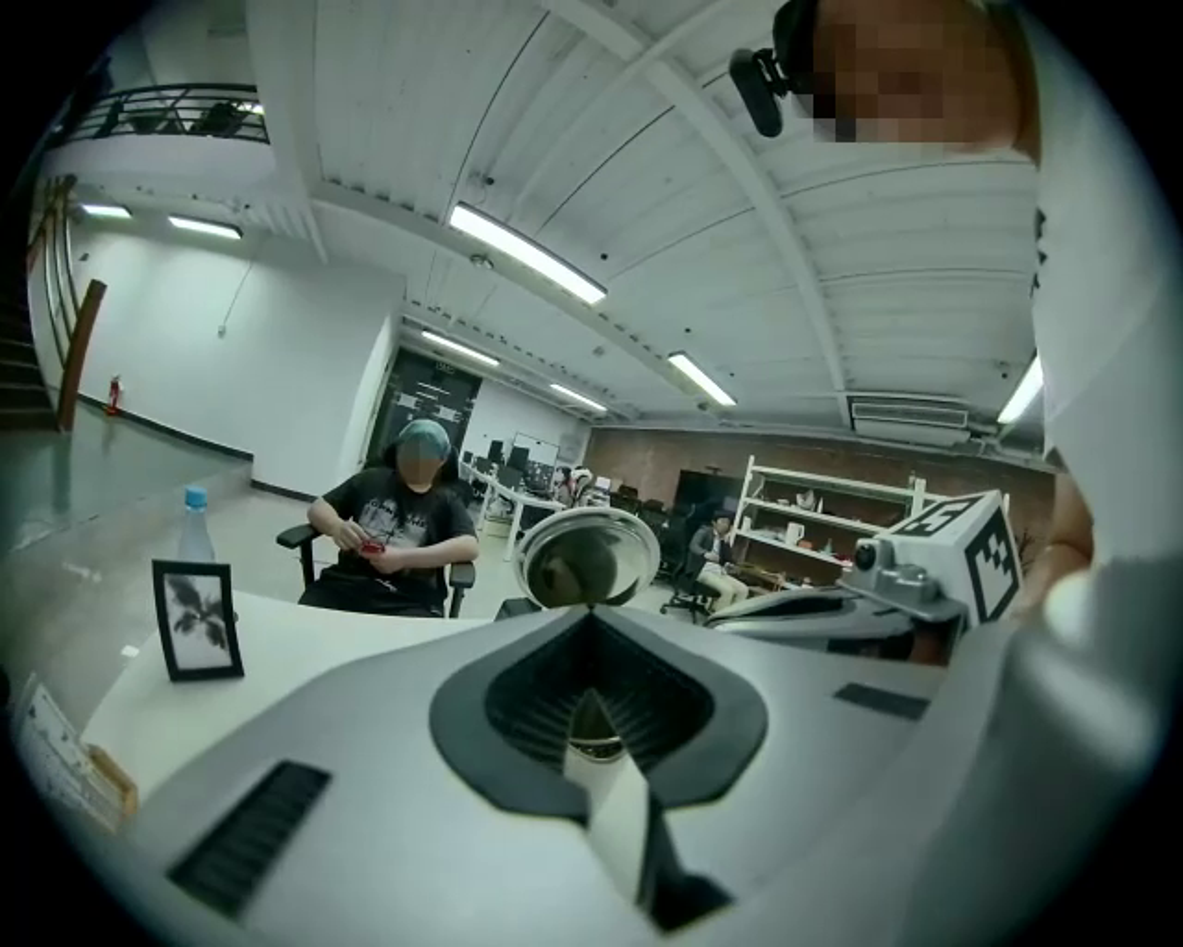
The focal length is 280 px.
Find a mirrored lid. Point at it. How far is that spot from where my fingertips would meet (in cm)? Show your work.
Where the fingertips would meet: pixel (609, 600), depth ~ 11.0 cm
Mirrored lid: pixel (588, 553), depth ~ 24.3 cm
Ahead = object depth - fingertip depth = 24.3 - 11.0 = 13.3 cm
Right of the fingertips ~ -0.9 cm
Down from the fingertips ~ 1.9 cm
Distance = sqrt(ahead**2 + right**2 + down**2) = sqrt(13.3**2 + (-0.9)**2 + 1.9**2) = 13.5 cm
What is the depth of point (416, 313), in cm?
339.8
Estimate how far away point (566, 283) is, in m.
1.81
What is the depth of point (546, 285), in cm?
238.5
